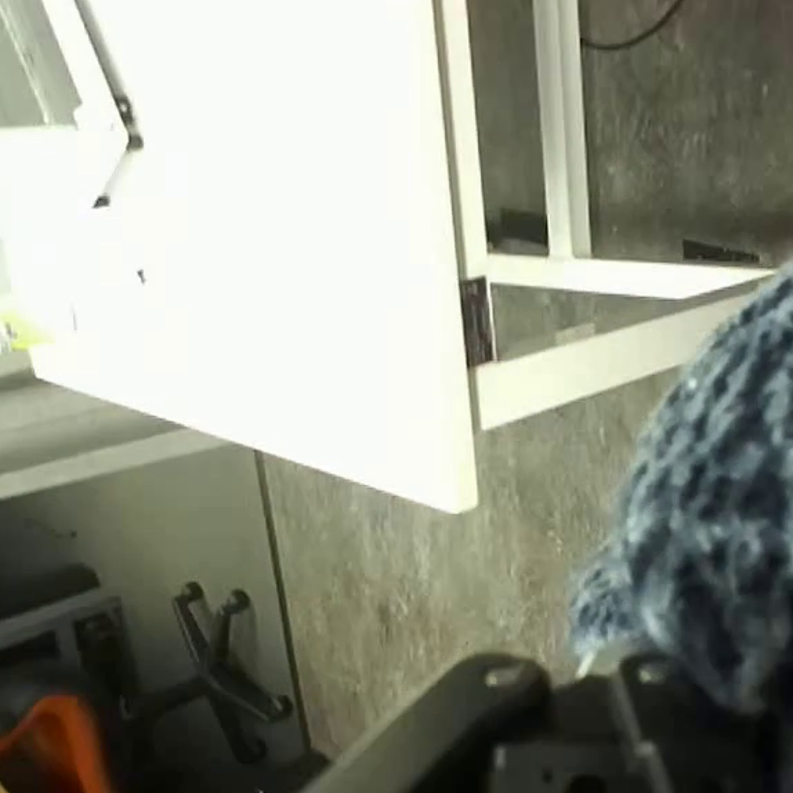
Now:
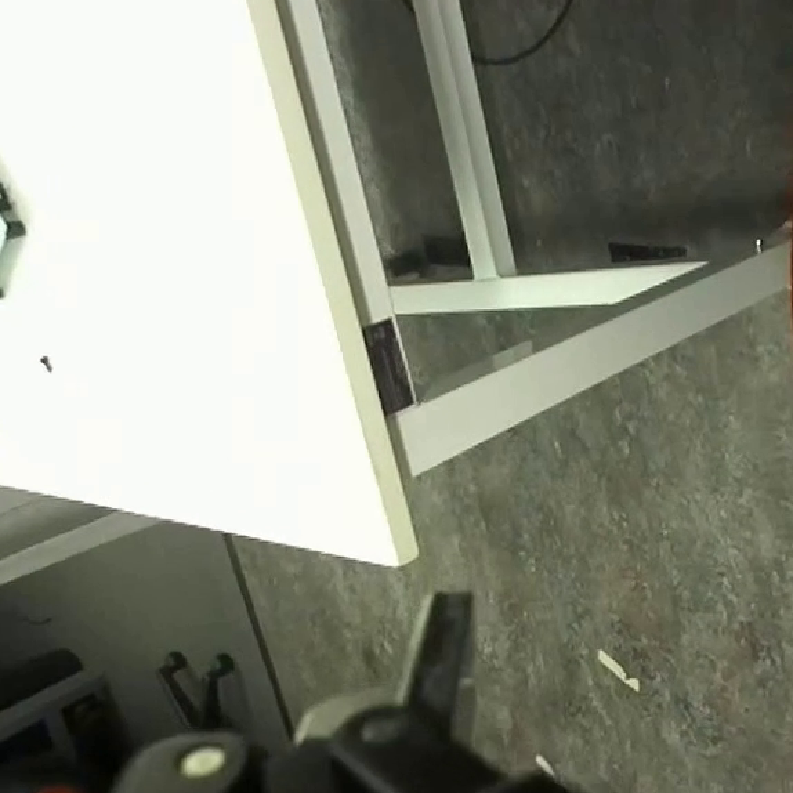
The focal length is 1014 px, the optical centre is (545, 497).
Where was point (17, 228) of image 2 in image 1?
[136, 142]
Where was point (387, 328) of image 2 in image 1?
[480, 284]
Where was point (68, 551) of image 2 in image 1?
[117, 464]
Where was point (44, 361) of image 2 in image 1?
[140, 273]
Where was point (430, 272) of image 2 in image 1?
[503, 245]
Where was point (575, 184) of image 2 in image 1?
[659, 178]
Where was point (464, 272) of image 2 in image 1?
[538, 249]
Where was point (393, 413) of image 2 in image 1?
[473, 366]
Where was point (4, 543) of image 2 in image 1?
[57, 447]
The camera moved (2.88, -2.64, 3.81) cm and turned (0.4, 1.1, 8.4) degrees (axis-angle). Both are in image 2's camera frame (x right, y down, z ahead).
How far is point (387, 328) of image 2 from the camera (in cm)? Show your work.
Same point in image 1: (480, 284)
Lens distortion: small
Corrected for the turn = (480, 284) rotated by (-0.4, -1.1, -8.4) degrees = (431, 304)
Shift in x = 431 - 387 = 44 px
Pixels from centre = 431 - 545 = -114 px
Depth = (focal length · move right - pixels from centre · move ahead) / shift = (1014 · 2.88 - (-114) · 3.81) / 44 = (2920.32 - (-434.34)) / 44 = 3354.66 / 44 = 76.2 cm
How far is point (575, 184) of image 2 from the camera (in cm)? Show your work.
Same point in image 1: (659, 178)
Lens distortion: small
Corrected for the turn = (659, 178) rotated by (-0.4, -1.1, -8.4) degrees = (592, 174)
Shift in x = 592 - 575 = 17 px
Pixels from centre = 592 - 545 = 47 px
Depth = (focal length · move right - pixels from centre · move ahead) / shift = (1014 · 2.88 - 47 · 3.81) / 17 = (2920.32 - 179.07) / 17 = 2741.25 / 17 = 161.2 cm
